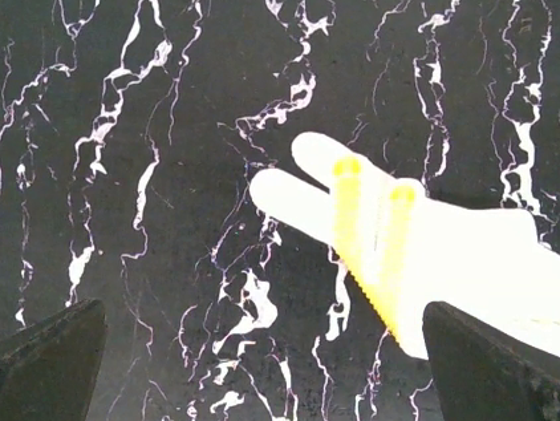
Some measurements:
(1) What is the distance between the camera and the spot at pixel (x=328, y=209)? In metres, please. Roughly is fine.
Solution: 0.34 metres.
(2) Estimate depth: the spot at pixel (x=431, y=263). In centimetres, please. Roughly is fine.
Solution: 32 centimetres.
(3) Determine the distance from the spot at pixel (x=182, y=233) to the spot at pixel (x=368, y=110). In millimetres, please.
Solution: 151 millimetres.
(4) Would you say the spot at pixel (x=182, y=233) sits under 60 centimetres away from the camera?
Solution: Yes.
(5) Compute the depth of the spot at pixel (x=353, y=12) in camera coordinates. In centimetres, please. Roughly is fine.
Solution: 38 centimetres.
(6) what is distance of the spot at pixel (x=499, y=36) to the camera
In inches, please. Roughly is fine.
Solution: 14 inches.
